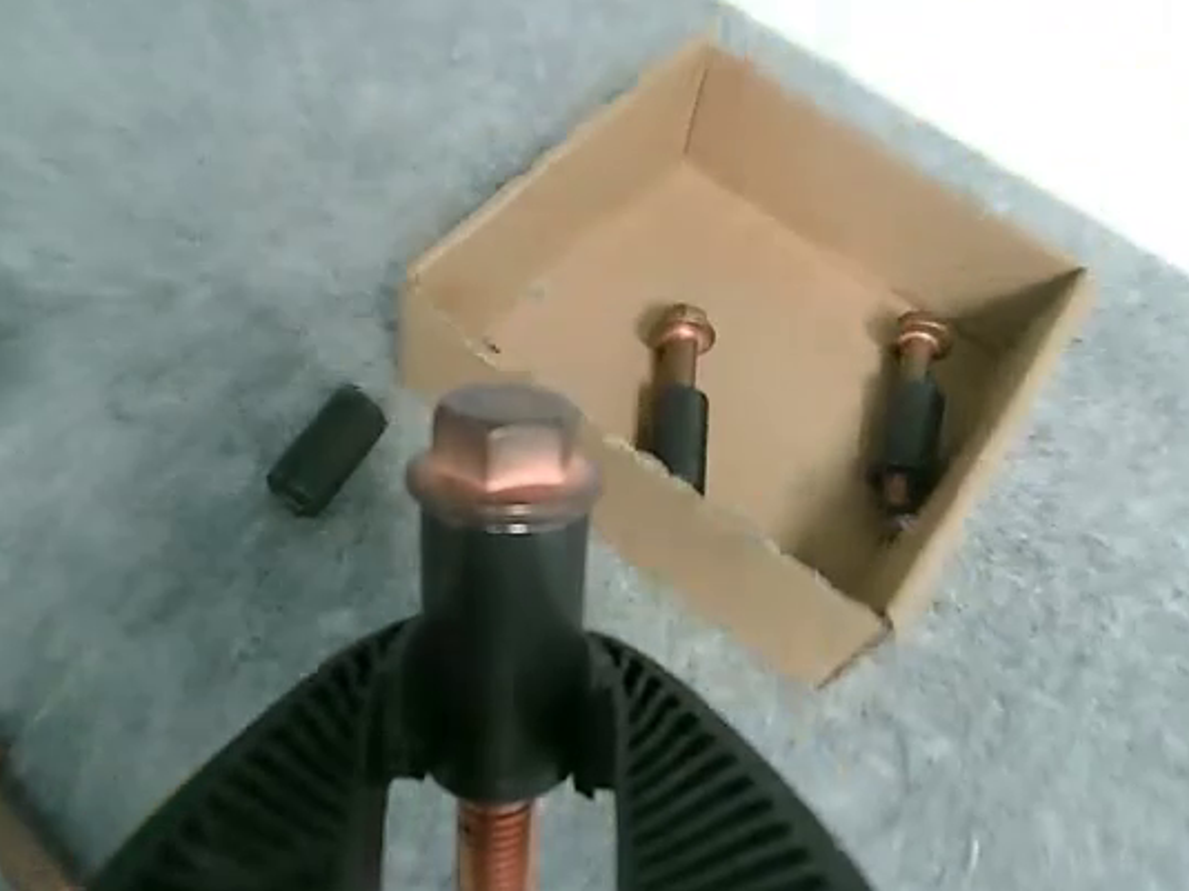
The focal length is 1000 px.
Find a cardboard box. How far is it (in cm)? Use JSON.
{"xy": [712, 192], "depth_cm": 36.7}
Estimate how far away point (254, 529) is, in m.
0.271
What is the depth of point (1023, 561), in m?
0.304
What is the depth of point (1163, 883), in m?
0.259
